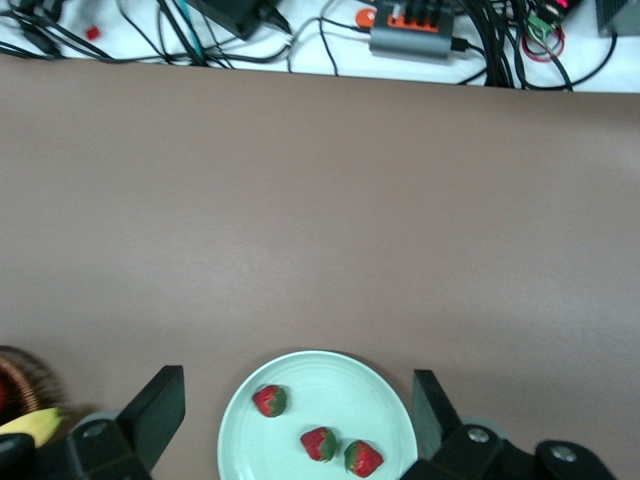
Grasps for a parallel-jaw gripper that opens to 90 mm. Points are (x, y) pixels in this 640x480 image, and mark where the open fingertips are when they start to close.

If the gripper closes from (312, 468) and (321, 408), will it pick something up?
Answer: Yes

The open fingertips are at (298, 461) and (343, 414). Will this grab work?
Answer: Yes

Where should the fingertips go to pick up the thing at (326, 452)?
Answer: [[291, 455], [349, 422]]

